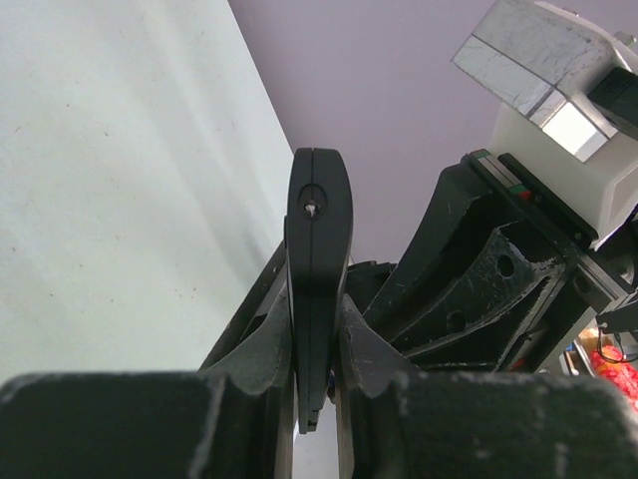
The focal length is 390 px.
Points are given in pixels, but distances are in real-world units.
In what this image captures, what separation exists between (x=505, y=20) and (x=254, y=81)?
57.4 cm

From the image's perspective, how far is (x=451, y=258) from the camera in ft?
0.516

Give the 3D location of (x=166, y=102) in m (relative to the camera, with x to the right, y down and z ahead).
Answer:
(-0.161, -0.145, 0.401)

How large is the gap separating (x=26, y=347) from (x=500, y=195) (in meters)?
0.263

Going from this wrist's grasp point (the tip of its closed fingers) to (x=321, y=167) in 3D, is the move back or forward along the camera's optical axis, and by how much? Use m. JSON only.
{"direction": "back", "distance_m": 0.063}

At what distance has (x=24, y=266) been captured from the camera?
23.4 cm

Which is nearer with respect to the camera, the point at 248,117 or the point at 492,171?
the point at 492,171

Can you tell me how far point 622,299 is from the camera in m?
0.123

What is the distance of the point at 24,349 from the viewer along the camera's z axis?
0.731 ft

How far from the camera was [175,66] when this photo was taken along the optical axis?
0.430 metres

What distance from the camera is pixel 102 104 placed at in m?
0.322

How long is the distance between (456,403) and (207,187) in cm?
42.9

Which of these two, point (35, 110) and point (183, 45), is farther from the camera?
point (183, 45)

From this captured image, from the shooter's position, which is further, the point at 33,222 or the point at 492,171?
the point at 33,222

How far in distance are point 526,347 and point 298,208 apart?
13.4 cm

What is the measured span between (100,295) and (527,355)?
0.889 ft

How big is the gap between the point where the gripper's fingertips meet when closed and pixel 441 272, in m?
0.053

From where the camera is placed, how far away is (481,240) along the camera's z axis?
151mm

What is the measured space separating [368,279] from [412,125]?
0.352 meters

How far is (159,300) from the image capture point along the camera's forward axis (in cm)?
32.7

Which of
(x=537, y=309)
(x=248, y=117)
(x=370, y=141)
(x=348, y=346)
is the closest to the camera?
(x=348, y=346)

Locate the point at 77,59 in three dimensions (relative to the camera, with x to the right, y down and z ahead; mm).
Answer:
(-197, -147, 309)

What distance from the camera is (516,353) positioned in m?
0.164

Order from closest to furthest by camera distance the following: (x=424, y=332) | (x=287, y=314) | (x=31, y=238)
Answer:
1. (x=287, y=314)
2. (x=424, y=332)
3. (x=31, y=238)

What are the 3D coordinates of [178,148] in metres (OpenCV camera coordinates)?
(-0.148, -0.097, 0.400)

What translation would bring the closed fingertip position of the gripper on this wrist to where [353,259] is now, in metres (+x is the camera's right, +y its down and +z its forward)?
(0.069, 0.020, 0.700)

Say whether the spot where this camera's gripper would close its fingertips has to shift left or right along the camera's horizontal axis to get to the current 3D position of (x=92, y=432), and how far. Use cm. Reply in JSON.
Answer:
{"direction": "left", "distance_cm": 1.7}
